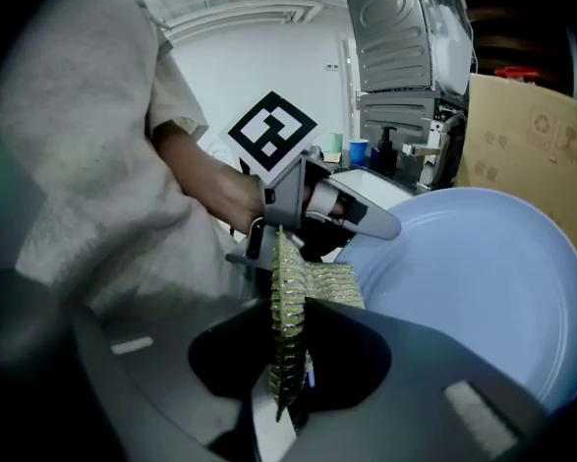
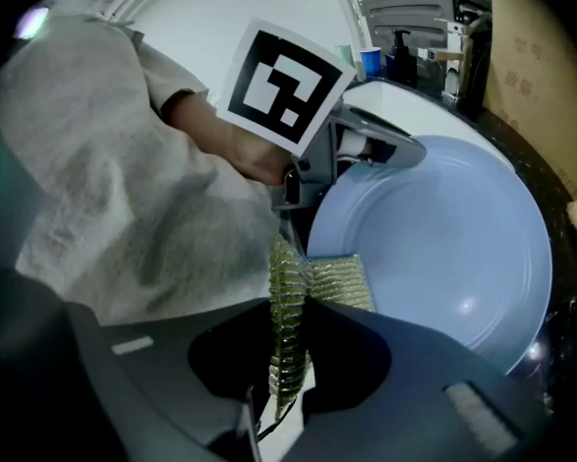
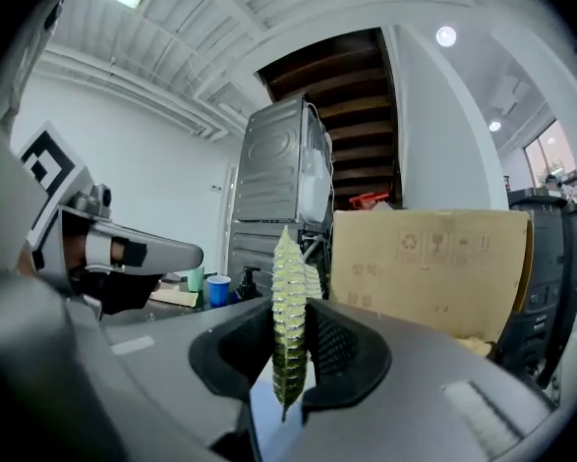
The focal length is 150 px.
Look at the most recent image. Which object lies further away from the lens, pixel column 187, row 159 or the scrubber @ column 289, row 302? pixel column 187, row 159
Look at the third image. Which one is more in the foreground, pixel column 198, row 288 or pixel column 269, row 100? pixel column 198, row 288
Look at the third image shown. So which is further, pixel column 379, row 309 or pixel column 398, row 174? pixel column 398, row 174
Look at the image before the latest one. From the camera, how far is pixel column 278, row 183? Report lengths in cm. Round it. 16
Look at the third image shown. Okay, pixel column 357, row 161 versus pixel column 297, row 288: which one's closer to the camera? pixel column 297, row 288
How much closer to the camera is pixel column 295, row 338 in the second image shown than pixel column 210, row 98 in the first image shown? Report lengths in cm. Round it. 130
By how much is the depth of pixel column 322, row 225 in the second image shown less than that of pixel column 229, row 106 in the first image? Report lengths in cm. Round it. 136
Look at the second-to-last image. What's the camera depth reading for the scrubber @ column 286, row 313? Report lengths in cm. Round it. 8
